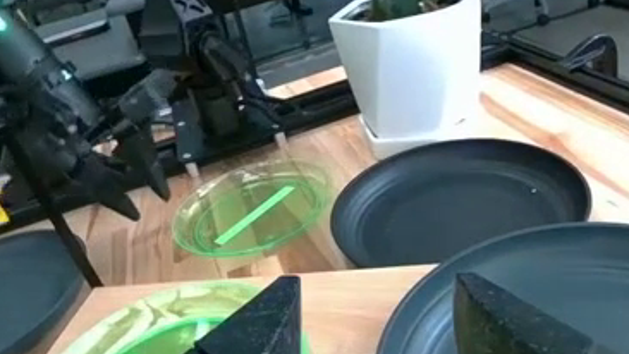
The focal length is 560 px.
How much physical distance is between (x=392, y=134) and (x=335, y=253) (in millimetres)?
158

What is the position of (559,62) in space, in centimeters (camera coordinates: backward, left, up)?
(-63.7, -28.3, 13.2)

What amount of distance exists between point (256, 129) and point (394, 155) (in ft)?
0.691

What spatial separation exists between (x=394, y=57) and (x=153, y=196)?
1.011 ft

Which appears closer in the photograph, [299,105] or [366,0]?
[366,0]

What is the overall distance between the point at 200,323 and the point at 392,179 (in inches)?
9.17

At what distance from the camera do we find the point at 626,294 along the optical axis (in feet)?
0.931

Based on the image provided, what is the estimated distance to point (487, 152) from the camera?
0.505 metres

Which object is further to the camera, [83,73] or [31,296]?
[83,73]

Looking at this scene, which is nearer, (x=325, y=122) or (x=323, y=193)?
(x=323, y=193)

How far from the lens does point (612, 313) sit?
276mm

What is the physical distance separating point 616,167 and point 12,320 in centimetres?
53.3

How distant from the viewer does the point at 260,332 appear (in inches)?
3.04

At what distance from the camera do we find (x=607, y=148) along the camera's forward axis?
0.495 m

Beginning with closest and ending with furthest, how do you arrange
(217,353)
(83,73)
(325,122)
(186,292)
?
(217,353) < (186,292) < (325,122) < (83,73)

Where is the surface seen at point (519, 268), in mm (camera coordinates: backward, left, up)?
(-299, -113, -51)

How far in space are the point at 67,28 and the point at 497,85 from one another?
986 millimetres

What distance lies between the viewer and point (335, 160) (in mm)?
596

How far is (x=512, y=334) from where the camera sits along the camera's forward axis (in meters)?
0.076

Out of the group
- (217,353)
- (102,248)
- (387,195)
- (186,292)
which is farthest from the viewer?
(102,248)

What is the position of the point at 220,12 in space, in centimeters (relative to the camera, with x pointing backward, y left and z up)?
(-95.2, 15.7, 27.6)

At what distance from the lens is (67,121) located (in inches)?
17.18

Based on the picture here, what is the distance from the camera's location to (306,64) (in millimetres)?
3277
